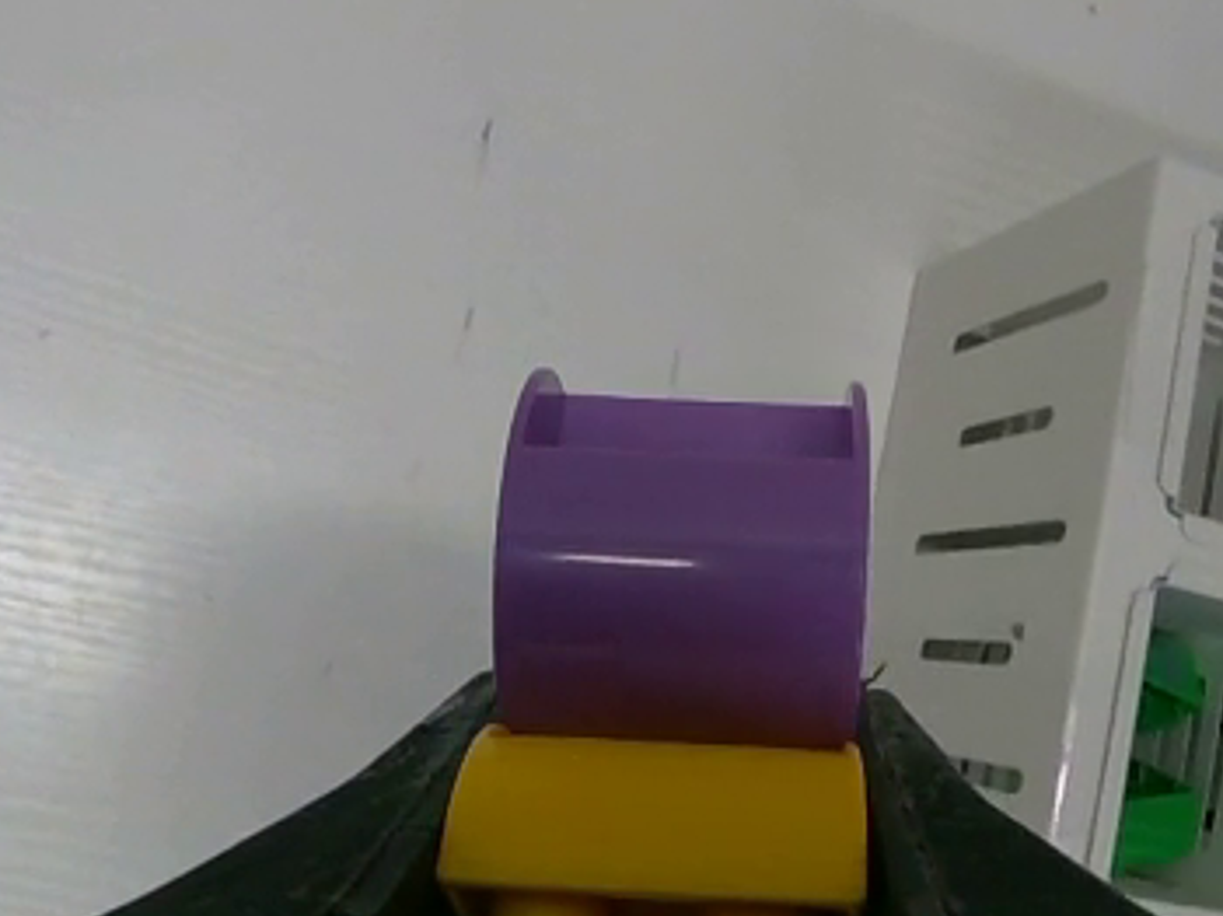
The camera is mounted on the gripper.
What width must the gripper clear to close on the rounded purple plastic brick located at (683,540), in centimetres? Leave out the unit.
3.1

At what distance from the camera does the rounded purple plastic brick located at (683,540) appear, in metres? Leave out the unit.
0.115

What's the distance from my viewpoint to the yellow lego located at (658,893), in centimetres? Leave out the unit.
10.8

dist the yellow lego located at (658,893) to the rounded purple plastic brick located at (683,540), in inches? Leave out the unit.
1.1

